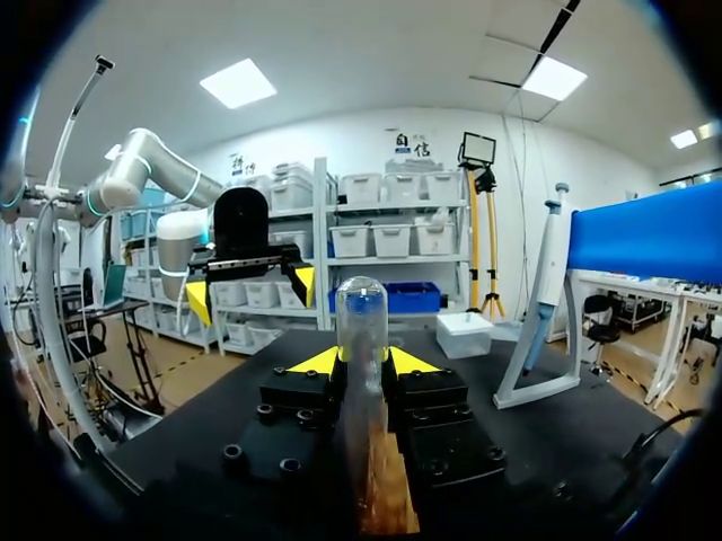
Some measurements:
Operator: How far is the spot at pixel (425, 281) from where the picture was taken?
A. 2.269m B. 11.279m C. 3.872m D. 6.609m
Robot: A
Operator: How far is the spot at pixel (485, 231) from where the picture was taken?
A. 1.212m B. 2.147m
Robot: B
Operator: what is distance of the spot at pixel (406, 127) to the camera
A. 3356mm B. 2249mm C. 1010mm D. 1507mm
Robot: B
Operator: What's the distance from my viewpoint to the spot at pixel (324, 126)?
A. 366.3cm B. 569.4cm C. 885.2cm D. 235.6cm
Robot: D
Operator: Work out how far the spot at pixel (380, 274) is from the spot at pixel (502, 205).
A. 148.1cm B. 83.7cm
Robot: A
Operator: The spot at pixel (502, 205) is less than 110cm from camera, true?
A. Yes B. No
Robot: B
